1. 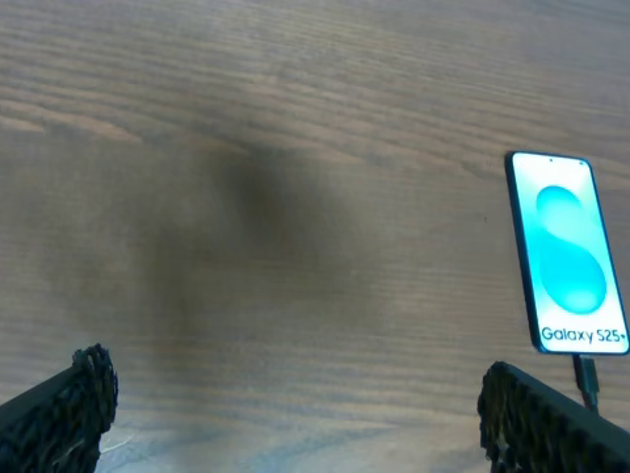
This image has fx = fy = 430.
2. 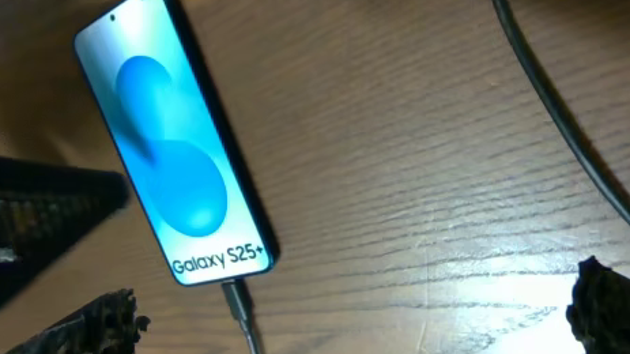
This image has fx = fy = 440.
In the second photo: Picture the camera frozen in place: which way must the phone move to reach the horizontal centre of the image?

right

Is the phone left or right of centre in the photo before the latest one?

right

